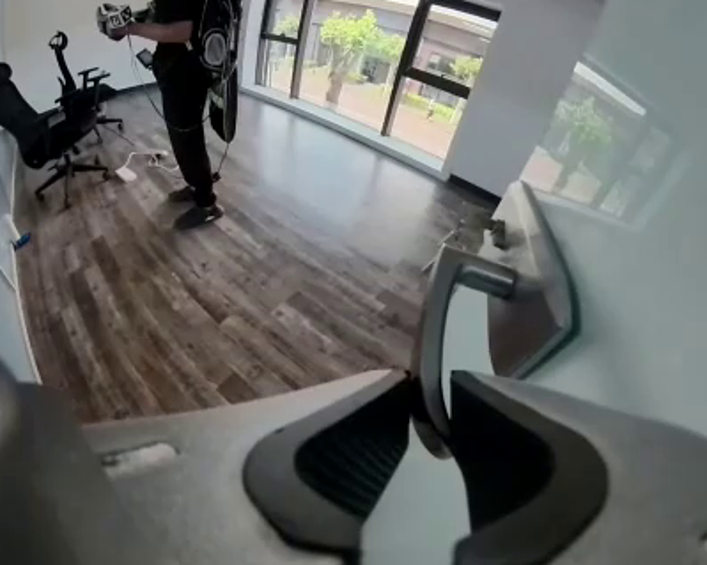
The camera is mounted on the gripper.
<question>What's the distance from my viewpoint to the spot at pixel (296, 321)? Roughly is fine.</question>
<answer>134 cm.</answer>
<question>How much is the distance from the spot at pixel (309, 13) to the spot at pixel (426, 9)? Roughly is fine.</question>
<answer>161 cm.</answer>
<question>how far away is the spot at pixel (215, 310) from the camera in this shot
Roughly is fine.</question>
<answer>131 cm.</answer>
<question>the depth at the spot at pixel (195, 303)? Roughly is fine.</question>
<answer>132 cm.</answer>
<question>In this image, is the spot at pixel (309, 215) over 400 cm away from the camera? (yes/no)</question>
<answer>No.</answer>
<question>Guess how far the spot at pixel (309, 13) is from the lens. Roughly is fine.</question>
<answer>246 cm.</answer>
